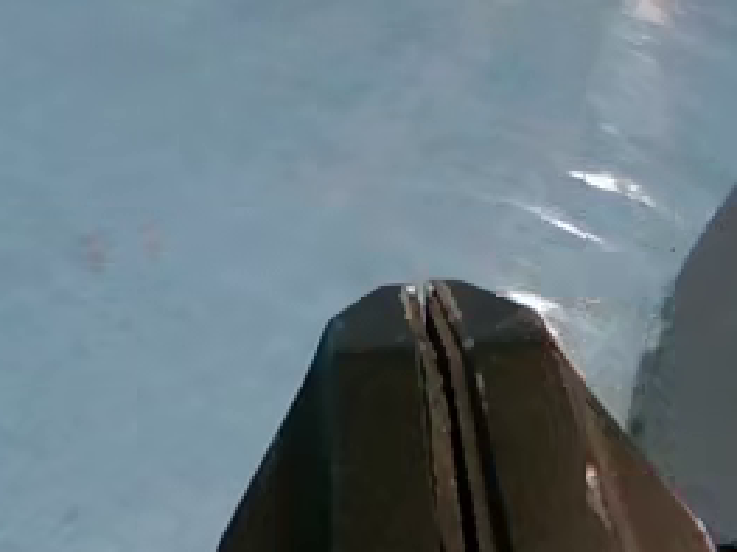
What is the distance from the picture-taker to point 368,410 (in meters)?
0.077

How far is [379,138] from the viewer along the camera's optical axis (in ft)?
1.016

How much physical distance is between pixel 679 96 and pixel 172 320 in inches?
8.61

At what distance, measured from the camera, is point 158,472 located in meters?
0.204

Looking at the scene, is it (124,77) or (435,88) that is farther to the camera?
(435,88)

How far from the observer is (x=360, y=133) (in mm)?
309

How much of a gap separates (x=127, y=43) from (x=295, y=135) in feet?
0.192

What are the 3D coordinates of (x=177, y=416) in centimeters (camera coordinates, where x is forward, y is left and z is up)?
(21.6, 3.7, -2.7)

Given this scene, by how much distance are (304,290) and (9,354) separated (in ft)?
0.224

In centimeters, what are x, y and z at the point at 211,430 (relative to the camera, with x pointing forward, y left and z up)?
(21.5, 3.0, -2.9)

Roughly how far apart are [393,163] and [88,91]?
8.4cm

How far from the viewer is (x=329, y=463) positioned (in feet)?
0.241

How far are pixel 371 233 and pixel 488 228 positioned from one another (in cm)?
3.5

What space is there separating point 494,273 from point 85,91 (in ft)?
0.383

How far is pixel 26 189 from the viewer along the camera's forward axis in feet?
0.826

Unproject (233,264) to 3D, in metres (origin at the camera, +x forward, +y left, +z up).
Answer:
(0.252, 0.031, 0.003)

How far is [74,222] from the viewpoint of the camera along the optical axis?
0.812 feet

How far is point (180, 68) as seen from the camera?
30.9 centimetres

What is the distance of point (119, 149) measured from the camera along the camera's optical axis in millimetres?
273
